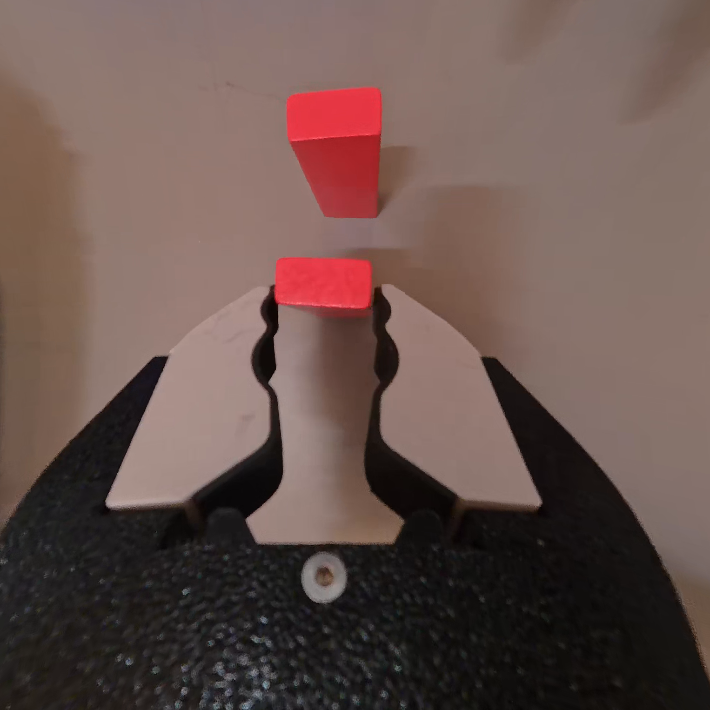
What's the camera's distance to the spot at 119,374?
Answer: ~21.0 centimeters
i need the depth for the spot at 613,75
Answer: ~18.5 centimeters
Please verify whether the lens is less than 5 centimeters from the spot at 369,284. True or false?
Answer: false
